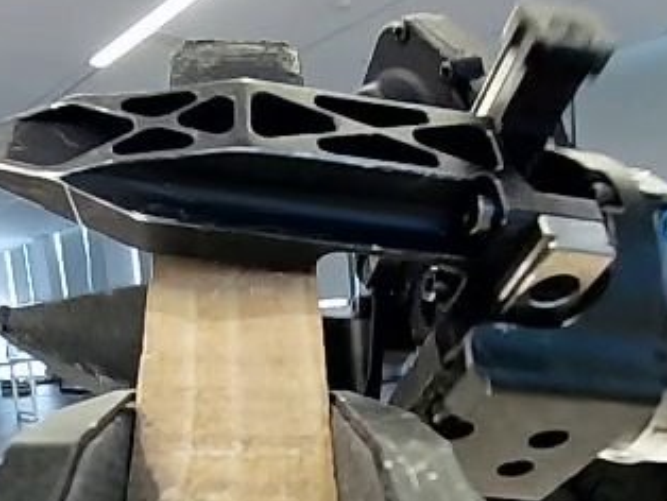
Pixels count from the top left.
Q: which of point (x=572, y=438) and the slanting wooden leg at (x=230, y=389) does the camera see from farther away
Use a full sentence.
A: Measured from the camera, the farther of point (x=572, y=438) and the slanting wooden leg at (x=230, y=389) is point (x=572, y=438).
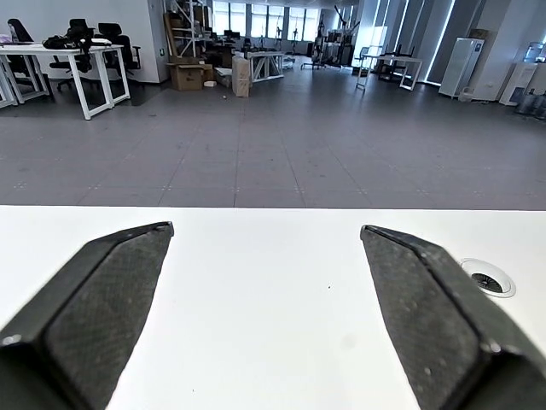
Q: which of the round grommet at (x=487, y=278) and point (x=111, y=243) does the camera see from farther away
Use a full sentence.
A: Measured from the camera, the farther of the round grommet at (x=487, y=278) and point (x=111, y=243) is the round grommet at (x=487, y=278).
